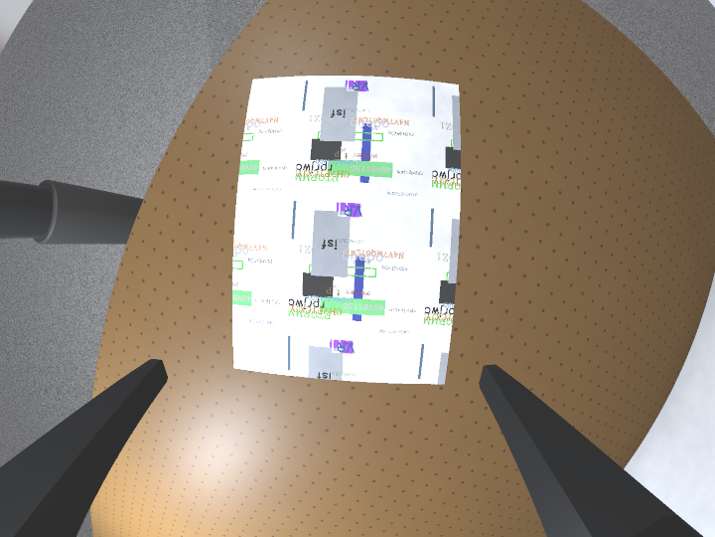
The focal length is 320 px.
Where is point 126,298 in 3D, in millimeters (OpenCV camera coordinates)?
(-264, 35, 292)

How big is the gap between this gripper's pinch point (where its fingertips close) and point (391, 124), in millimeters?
255

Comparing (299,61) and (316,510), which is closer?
(299,61)

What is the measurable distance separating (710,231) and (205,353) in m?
0.718

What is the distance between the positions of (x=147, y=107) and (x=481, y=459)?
5.758 feet

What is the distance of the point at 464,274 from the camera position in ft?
0.914

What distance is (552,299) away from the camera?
0.909 ft

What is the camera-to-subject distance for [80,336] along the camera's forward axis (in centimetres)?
123.8

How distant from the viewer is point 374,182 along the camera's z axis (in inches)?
10.87

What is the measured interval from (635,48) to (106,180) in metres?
1.908

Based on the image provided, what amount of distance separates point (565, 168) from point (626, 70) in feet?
0.725

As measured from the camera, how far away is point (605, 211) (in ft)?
0.883

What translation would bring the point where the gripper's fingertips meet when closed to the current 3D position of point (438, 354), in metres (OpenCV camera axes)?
(0.088, 0.050, 0.200)

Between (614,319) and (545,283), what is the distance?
11.6cm

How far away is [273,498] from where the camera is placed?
30.1 centimetres

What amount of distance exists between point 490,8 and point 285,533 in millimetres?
703

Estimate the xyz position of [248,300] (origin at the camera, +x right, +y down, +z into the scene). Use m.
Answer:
(-0.103, 0.031, 0.286)

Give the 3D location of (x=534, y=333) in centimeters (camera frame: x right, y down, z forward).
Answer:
(17.9, 6.6, 28.0)

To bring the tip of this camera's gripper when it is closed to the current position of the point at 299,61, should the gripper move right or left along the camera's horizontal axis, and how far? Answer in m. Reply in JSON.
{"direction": "left", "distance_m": 0.048}

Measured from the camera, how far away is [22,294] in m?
1.250

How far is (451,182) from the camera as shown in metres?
0.274

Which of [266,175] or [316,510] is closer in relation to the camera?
[266,175]

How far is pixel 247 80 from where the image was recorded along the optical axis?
0.274 metres

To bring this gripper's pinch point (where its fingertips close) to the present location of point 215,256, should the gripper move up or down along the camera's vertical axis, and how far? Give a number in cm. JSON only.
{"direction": "up", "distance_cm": 4.3}
